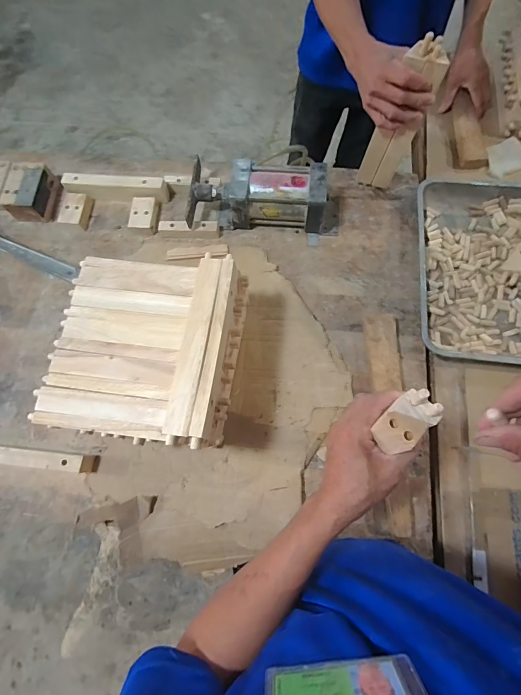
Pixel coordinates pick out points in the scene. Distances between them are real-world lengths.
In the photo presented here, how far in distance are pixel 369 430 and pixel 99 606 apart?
138.3 centimetres

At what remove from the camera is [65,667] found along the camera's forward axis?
3.957 ft

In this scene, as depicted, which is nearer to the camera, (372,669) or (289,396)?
(372,669)

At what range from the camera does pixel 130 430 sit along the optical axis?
465mm

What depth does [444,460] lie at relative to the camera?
0.605 meters

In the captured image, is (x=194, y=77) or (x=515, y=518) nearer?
(x=515, y=518)

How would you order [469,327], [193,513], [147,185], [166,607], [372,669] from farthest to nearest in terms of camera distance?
[166,607] → [147,185] → [469,327] → [193,513] → [372,669]

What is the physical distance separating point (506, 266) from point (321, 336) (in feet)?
1.316

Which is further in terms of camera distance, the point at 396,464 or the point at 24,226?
the point at 24,226

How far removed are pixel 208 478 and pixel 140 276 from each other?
354 millimetres

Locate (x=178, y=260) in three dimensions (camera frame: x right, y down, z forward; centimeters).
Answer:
(-16.7, -17.8, 70.1)

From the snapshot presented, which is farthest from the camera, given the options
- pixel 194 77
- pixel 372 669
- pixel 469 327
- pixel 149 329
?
pixel 194 77

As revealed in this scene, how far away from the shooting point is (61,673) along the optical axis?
1204mm

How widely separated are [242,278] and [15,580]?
4.794 feet

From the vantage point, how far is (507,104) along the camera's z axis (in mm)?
766

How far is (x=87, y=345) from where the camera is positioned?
1.643 ft

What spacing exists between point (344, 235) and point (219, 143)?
1.265m

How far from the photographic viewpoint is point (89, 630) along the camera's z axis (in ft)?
4.008

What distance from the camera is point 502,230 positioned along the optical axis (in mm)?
720

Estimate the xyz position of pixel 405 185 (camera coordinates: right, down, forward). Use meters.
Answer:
(0.319, -0.356, 0.751)

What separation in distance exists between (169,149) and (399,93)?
175.2cm

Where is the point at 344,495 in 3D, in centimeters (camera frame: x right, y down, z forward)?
(9.1, 16.1, 37.2)

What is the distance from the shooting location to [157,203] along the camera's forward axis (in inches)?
29.12
